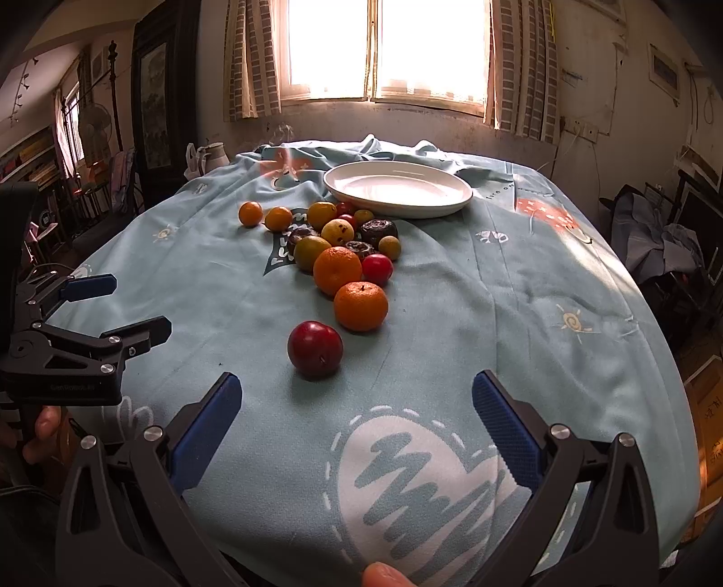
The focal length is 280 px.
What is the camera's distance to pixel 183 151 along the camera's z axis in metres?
1.300

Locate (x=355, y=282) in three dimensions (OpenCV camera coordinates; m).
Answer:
(-0.002, -0.010, 0.236)

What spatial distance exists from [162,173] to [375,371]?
1.941 m

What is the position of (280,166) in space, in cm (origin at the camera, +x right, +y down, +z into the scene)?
(-17.4, -28.9, 56.3)

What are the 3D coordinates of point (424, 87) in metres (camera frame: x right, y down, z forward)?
(0.297, -0.932, 0.971)

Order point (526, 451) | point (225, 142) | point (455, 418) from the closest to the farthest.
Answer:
1. point (526, 451)
2. point (455, 418)
3. point (225, 142)

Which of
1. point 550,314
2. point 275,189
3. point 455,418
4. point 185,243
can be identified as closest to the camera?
point 455,418

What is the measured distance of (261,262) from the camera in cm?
30.9

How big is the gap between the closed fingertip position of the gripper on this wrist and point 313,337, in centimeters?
6.3

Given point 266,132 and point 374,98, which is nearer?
point 374,98

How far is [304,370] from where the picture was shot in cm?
18.7

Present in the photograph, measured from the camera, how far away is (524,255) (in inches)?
12.22

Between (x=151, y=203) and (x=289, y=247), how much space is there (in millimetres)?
1993

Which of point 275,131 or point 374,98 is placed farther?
point 275,131

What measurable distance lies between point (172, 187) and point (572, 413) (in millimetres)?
2016

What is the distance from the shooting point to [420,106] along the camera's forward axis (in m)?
1.031

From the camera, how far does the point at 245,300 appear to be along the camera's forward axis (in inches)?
10.28

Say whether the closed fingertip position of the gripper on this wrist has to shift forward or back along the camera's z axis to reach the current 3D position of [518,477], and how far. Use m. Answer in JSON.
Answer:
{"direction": "back", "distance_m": 0.065}

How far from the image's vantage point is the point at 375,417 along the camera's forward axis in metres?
0.161

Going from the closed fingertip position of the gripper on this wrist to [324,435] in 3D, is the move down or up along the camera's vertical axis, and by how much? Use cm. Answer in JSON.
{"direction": "down", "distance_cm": 4.8}

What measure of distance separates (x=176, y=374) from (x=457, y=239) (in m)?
0.349

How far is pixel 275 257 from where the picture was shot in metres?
0.316

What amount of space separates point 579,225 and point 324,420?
0.561 m

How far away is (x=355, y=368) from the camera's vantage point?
0.200 meters

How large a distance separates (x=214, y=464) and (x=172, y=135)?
183.0 centimetres

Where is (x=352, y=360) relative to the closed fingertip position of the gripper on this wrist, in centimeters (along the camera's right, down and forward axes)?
(-0.5, 1.3, 7.7)

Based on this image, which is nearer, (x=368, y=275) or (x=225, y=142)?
(x=368, y=275)
